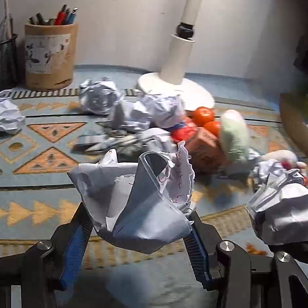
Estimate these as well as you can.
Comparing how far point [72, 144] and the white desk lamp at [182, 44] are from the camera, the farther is the white desk lamp at [182, 44].
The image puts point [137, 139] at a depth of 22.2 cm.
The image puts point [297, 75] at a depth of 59.1 cm.
